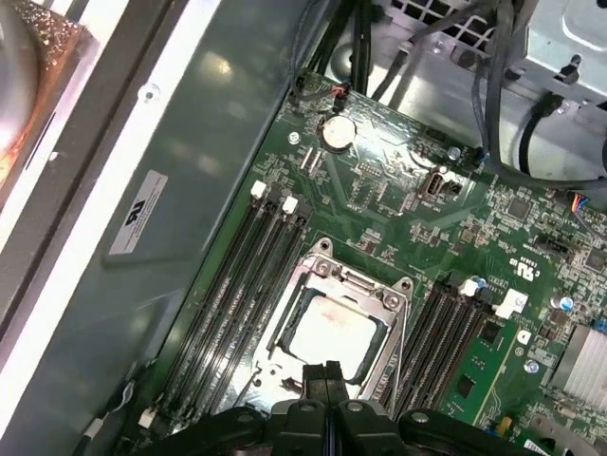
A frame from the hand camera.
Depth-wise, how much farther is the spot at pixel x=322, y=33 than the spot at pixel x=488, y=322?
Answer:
Approximately 0.035 metres.
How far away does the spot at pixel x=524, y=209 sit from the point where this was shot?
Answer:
It's 0.234 metres away.
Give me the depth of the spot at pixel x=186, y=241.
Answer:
0.188 metres.
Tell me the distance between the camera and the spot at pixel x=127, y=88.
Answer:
Approximately 0.085 metres.
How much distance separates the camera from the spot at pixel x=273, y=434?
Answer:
It's about 0.103 metres away.
